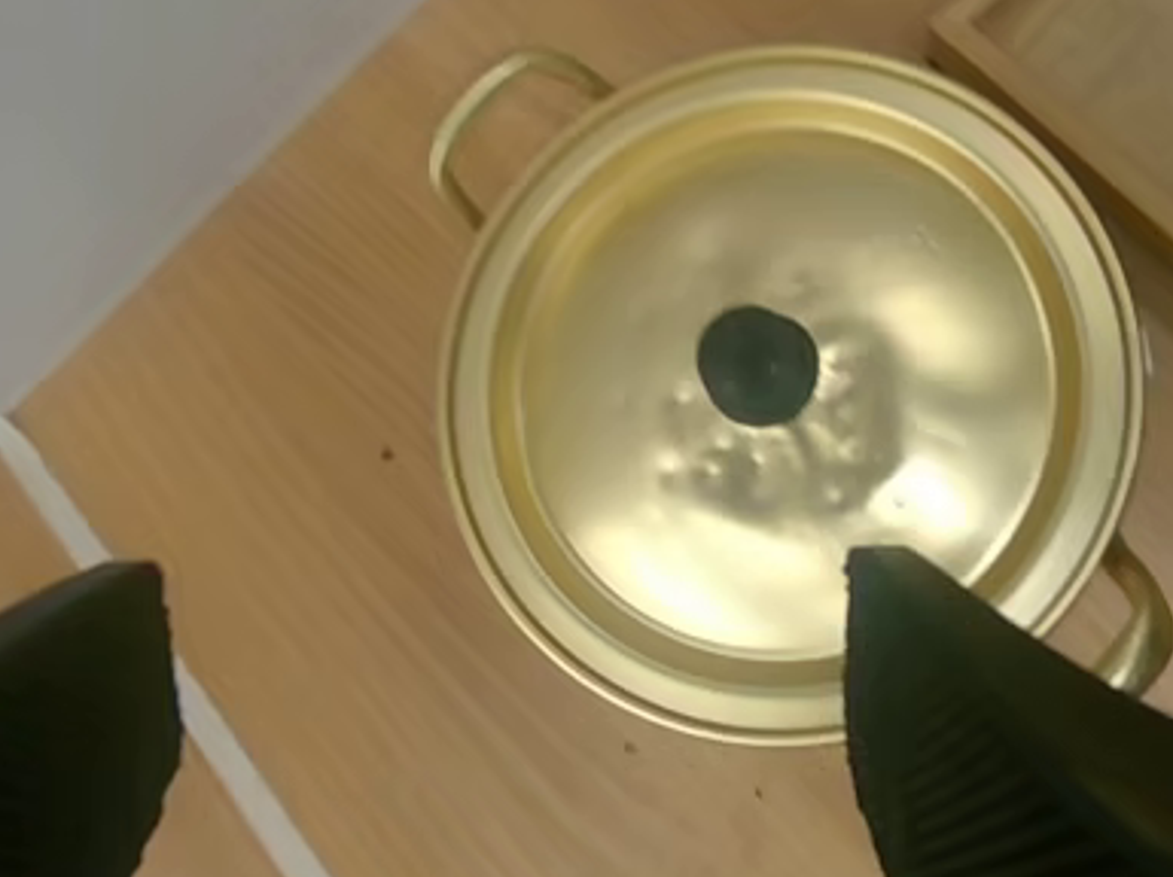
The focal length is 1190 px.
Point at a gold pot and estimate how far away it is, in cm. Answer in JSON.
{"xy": [796, 309], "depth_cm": 29.5}
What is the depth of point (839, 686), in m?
0.272
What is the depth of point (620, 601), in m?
0.294
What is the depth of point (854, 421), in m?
0.286
